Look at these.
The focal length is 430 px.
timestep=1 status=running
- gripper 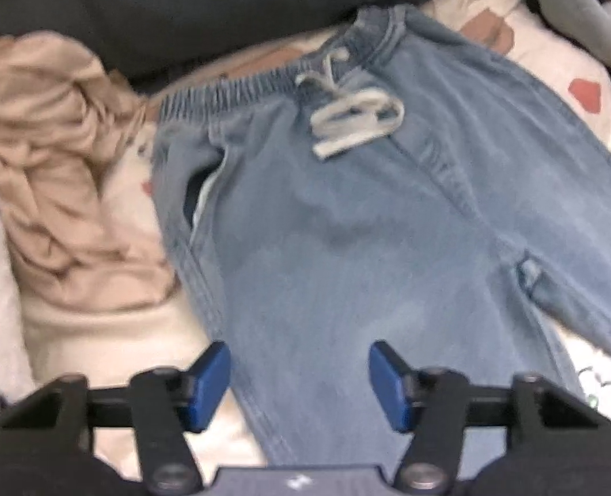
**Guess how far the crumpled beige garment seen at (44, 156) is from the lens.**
Approx. 27.3 centimetres

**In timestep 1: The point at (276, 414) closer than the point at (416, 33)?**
Yes

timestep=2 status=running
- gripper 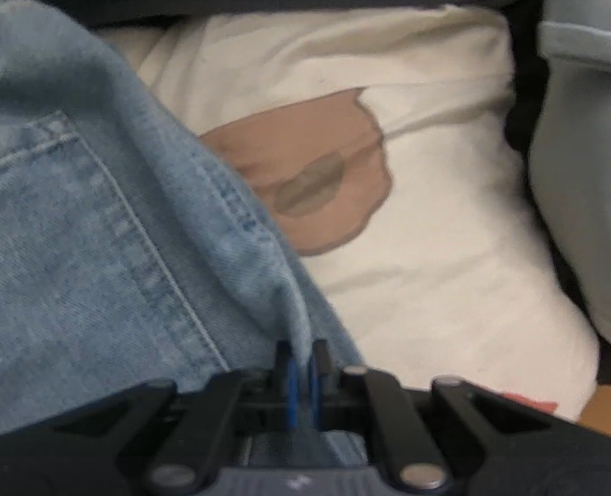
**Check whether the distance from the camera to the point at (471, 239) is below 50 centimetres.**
Yes

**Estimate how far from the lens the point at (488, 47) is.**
Approx. 20.3 centimetres

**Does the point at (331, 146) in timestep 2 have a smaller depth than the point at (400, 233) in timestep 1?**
Yes

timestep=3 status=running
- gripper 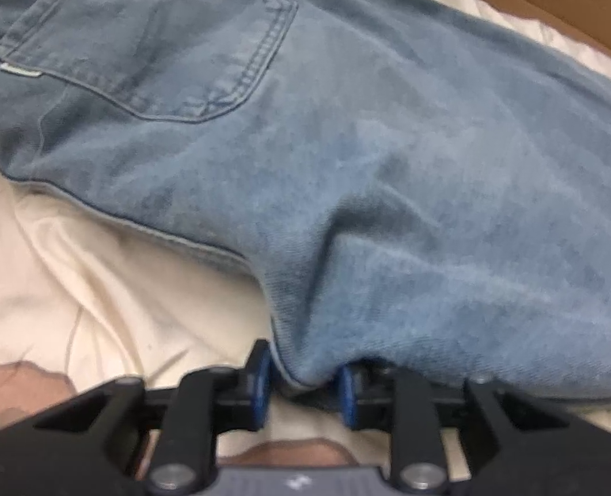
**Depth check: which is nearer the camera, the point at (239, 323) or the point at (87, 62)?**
The point at (239, 323)

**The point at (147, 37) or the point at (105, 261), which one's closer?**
The point at (105, 261)

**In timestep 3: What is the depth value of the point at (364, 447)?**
Approx. 13.2 centimetres

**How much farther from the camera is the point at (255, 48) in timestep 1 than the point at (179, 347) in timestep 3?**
30.2 centimetres

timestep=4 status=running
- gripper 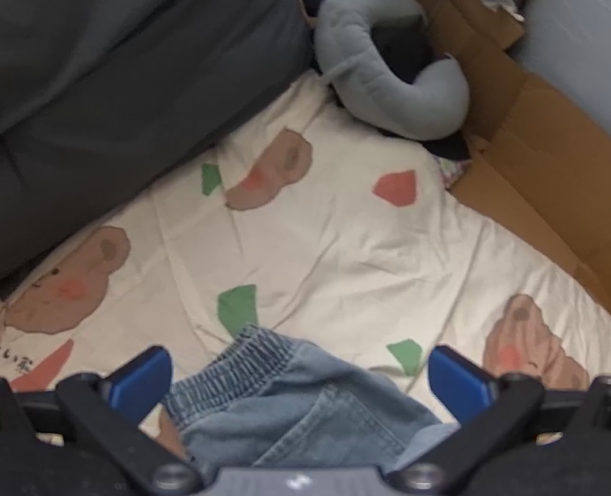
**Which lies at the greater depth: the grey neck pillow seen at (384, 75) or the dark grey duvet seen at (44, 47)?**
The grey neck pillow

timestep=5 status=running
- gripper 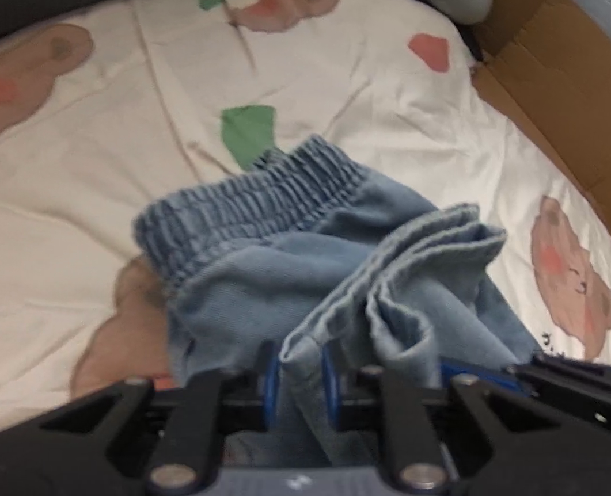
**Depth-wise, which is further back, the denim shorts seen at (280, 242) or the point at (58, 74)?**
The point at (58, 74)

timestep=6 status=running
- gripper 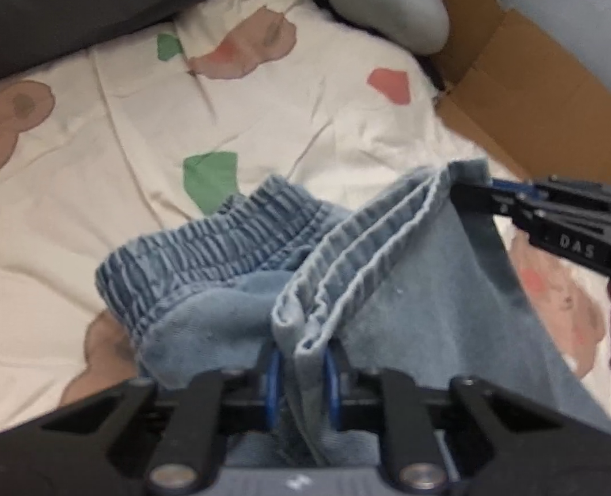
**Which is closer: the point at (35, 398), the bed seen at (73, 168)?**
The point at (35, 398)

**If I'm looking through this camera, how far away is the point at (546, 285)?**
Approx. 46.2 centimetres

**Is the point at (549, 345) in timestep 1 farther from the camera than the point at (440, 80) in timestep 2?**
Yes

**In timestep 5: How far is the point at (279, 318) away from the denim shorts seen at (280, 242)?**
Approx. 4.3 centimetres

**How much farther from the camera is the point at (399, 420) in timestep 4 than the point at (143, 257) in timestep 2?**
30.2 centimetres

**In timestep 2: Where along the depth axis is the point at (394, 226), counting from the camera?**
Approx. 18.9 centimetres

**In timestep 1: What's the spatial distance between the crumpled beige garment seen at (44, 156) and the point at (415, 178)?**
Approx. 30.9 centimetres

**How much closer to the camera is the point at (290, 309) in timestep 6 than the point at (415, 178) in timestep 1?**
22.1 centimetres

